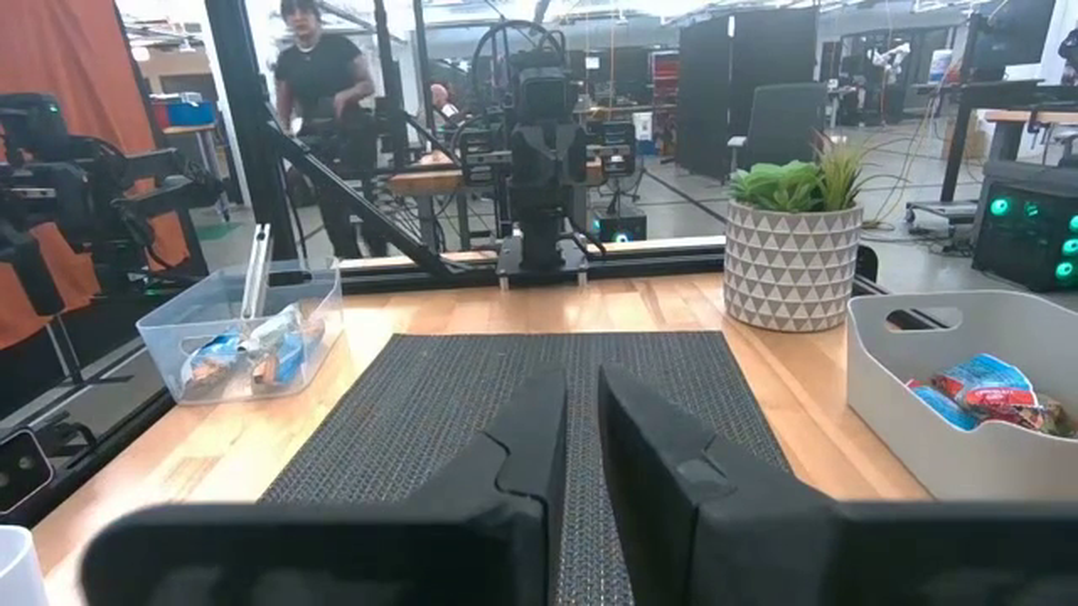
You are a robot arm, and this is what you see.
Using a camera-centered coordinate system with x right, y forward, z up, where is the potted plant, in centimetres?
(25.7, 53.8, 8.9)
